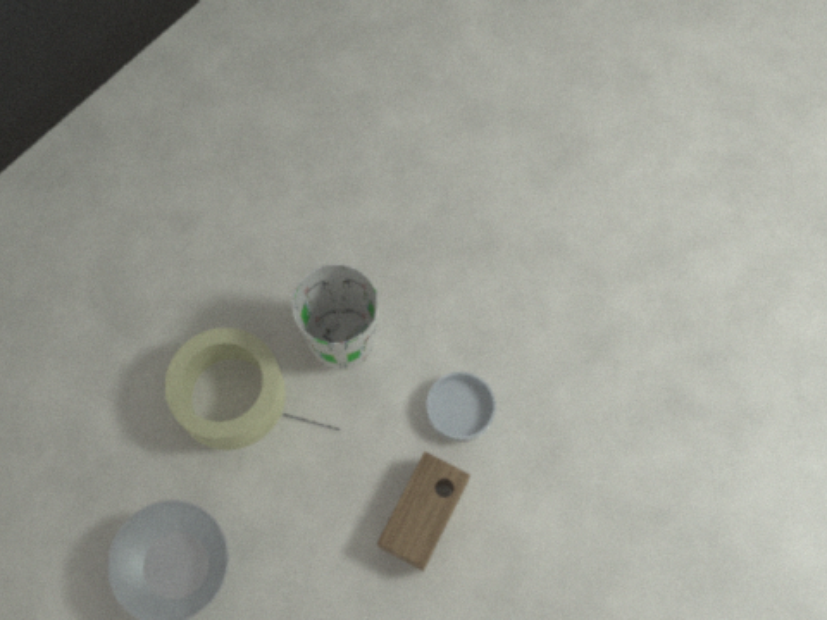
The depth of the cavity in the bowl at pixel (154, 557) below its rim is 3.1 centimetres.
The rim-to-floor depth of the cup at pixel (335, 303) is 10.0 centimetres.
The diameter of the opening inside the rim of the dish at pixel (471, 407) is 6.0 centimetres.
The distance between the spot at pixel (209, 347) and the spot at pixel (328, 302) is 12.2 centimetres.
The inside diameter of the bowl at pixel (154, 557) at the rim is 10.4 centimetres.
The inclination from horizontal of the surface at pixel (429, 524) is 0°.
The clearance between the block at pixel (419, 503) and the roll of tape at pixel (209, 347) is 14.1 centimetres.
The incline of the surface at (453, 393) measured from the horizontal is 0°.
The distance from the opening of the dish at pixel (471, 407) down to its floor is 1.5 centimetres.
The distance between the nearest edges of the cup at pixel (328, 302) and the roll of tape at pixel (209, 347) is 3.3 centimetres.
